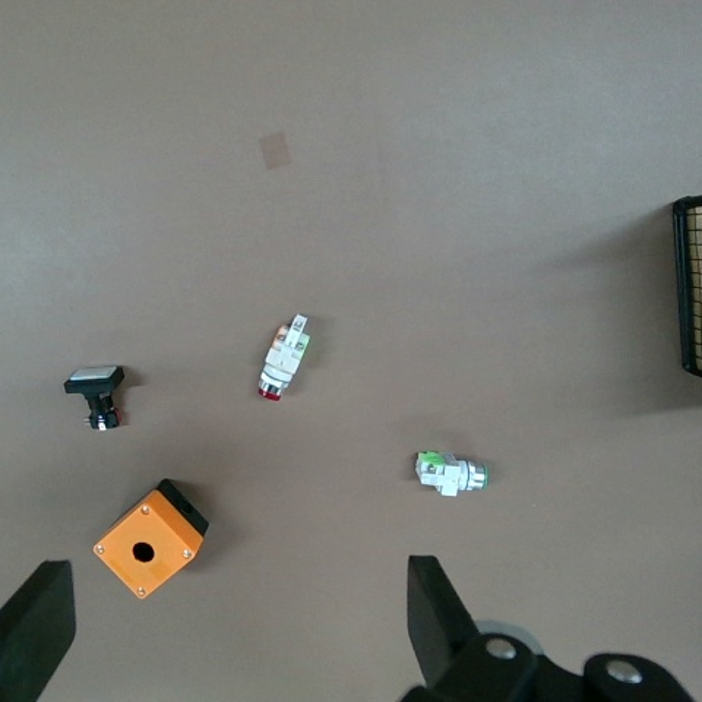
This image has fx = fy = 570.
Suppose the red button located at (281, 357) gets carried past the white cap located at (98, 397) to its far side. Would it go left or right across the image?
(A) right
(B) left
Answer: B
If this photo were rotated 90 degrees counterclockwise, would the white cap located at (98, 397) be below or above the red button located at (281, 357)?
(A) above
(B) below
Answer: B
